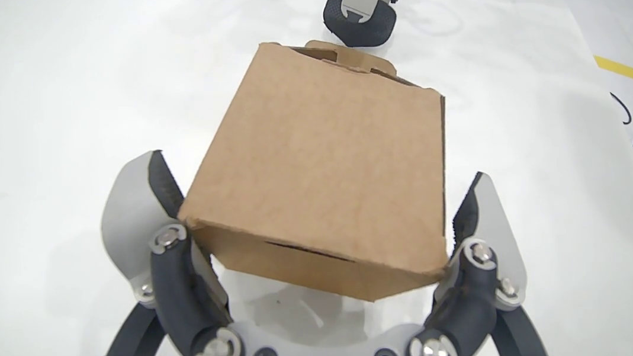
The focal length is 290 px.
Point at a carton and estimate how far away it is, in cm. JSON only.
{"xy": [328, 176], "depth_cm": 8.9}
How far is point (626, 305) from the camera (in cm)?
17.3
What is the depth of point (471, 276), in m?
0.076
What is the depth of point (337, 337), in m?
0.138
